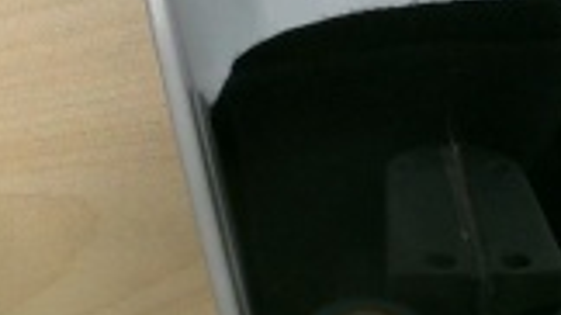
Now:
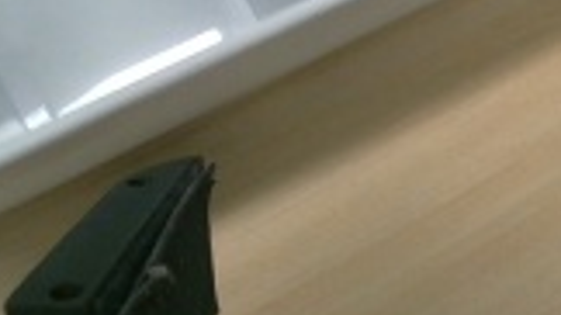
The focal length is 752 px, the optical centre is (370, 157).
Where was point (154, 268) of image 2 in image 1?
on the gripper
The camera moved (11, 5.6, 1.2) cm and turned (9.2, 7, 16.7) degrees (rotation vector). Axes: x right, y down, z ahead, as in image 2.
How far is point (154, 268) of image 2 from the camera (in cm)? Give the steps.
Same point in image 1: it moves with the camera, so can't triangulate
Depth by eye ≈ 7.8 cm
